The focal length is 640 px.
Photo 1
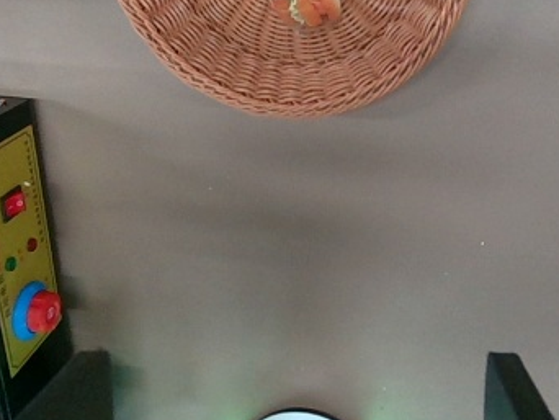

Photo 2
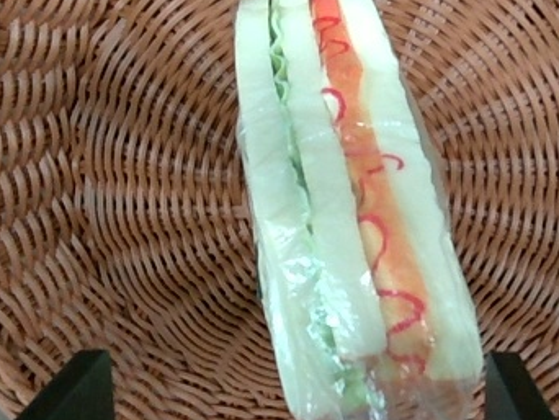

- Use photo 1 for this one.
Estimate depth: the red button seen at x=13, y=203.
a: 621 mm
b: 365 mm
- a: 621 mm
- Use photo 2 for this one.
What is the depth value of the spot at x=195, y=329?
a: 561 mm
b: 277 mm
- b: 277 mm
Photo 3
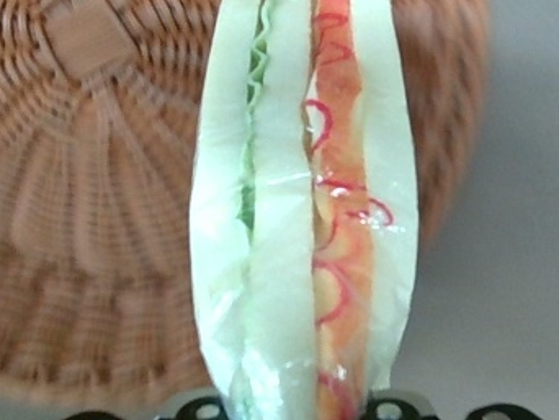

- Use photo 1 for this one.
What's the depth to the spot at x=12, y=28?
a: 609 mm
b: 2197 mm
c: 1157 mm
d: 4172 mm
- a: 609 mm
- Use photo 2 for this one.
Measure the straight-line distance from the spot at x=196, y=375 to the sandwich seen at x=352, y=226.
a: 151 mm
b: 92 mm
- a: 151 mm
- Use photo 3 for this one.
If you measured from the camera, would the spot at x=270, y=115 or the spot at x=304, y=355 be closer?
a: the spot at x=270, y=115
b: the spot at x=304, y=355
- b: the spot at x=304, y=355
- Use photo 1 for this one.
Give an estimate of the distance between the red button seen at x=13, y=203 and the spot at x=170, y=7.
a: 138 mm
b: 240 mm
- b: 240 mm
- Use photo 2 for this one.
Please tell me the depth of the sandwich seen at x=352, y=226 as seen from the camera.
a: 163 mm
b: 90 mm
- a: 163 mm
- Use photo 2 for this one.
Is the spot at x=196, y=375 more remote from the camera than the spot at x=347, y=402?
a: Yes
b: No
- a: Yes
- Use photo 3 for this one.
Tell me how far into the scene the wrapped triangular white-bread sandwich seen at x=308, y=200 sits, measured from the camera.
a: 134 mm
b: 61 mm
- a: 134 mm
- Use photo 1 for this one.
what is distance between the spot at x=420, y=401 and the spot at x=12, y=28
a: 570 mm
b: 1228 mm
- a: 570 mm
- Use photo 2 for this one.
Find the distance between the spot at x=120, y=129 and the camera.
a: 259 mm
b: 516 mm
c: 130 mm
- a: 259 mm
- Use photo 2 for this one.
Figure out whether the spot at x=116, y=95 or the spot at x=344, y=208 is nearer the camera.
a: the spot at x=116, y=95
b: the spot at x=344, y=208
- b: the spot at x=344, y=208
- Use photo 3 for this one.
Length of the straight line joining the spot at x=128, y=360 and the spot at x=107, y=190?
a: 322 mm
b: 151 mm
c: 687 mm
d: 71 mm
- d: 71 mm
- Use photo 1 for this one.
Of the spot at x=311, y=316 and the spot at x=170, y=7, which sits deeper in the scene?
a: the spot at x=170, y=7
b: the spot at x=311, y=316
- b: the spot at x=311, y=316
